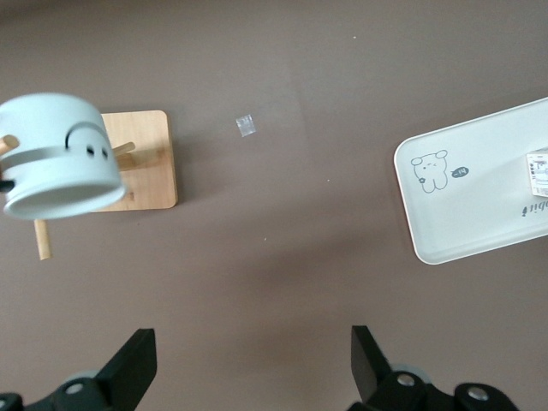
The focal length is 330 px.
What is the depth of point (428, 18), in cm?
50.4
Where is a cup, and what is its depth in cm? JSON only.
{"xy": [61, 153], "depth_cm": 26.5}
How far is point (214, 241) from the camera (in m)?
0.567
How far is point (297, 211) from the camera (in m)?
0.557
